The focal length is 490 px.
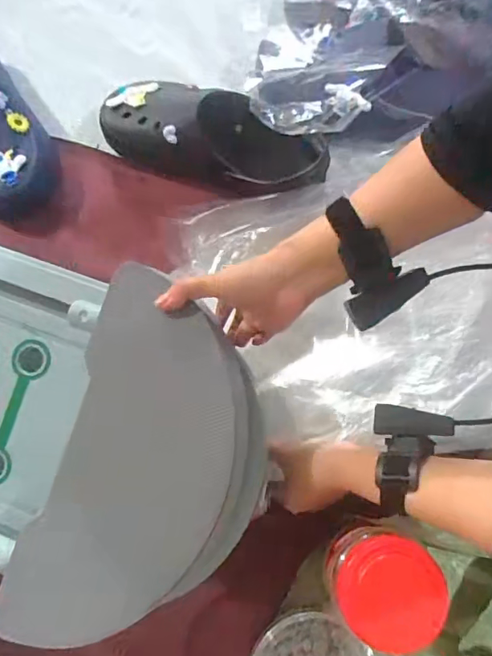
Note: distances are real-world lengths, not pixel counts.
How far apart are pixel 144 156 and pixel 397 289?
0.37 metres

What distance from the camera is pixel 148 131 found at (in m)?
0.60

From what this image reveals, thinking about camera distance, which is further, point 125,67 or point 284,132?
point 125,67

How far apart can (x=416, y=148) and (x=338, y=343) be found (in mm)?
232

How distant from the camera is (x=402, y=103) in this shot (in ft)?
1.83

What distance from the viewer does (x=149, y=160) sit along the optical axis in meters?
0.61

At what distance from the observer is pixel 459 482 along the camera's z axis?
0.37 m

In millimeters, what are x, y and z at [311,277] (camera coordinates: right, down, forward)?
(55, -39, 400)

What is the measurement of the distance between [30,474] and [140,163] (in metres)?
0.38

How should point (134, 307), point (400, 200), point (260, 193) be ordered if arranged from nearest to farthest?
point (400, 200), point (134, 307), point (260, 193)

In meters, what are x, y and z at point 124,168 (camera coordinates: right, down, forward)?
(-0.148, -0.194, 0.629)

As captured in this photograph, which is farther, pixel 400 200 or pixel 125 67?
pixel 125 67

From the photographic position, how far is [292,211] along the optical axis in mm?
555

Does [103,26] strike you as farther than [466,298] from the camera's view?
Yes

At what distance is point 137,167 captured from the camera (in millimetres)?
627

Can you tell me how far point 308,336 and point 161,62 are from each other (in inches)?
16.58

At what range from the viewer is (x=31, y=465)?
1.522 ft

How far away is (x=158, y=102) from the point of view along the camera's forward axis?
0.60 meters

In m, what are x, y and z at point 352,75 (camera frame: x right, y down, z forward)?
(0.118, -0.272, 0.548)

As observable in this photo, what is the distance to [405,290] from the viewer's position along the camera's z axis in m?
0.41

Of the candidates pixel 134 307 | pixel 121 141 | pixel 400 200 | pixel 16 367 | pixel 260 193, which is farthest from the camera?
pixel 121 141

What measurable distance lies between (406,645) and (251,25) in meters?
0.70
